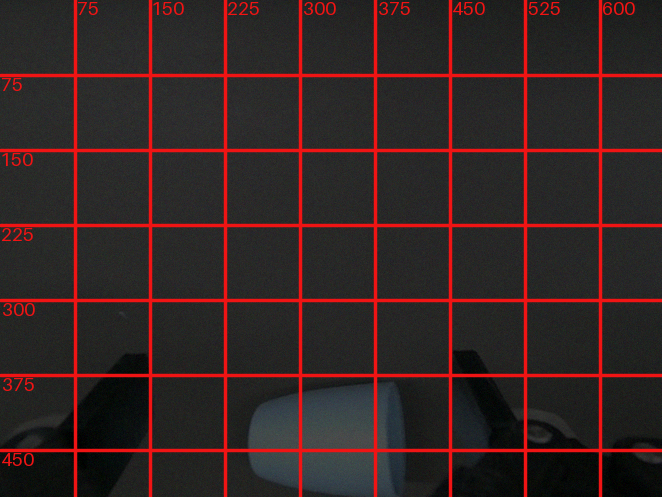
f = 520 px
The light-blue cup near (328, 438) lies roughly 218 mm from the fingertips.
